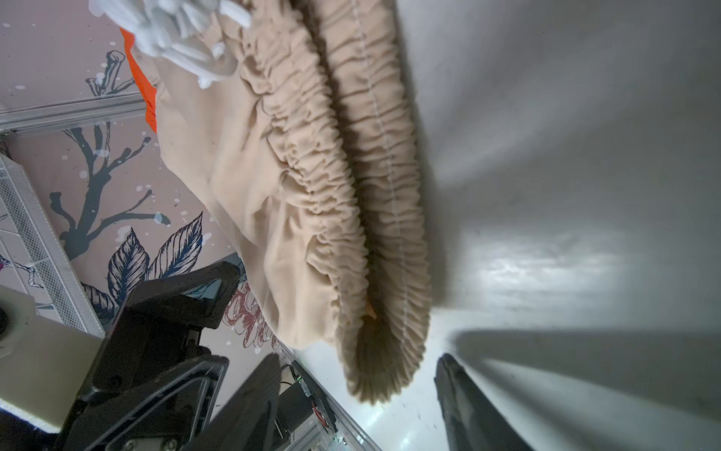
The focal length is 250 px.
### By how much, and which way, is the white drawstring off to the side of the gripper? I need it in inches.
Just about 2.6 inches to the left.

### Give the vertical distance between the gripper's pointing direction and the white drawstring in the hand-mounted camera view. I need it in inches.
It's 4.1 inches up.

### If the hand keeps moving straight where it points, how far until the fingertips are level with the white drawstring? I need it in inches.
Something like 1.8 inches.

